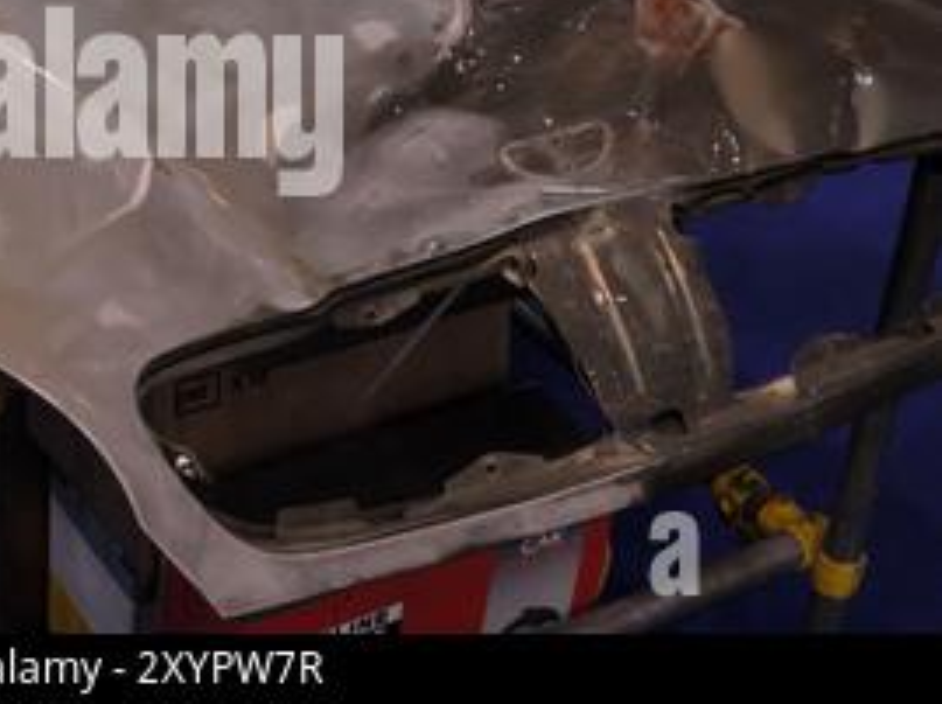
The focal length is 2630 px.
Q1. Under 10 ft from the camera, the metal bracket at (635,313)? Yes or no?
A1. yes

Q2. What depth does the camera see the spot at (744,120) at (feet)?
A2. 6.3

Q3. Please report the distance between the lens and the spot at (442,113). Report lengths in feet.
A3. 6.1

Q4. What's the range from the camera to the spot at (344,29) (feet)?
A4. 6.1

